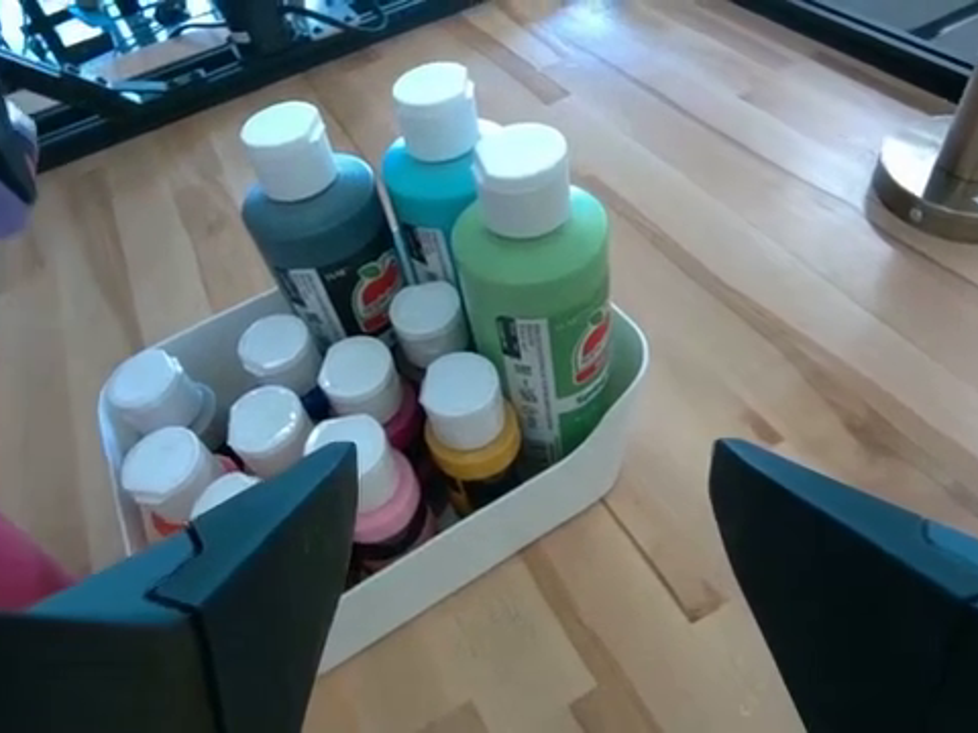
### The cap @ [284, 133] width?
0.026 meters.

### check: width of the green bottle < 0.1 meters?
Yes.

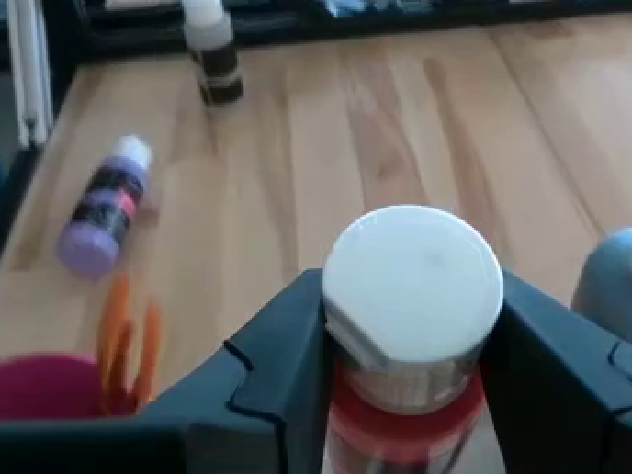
### The purple bottle width?
0.030 meters.

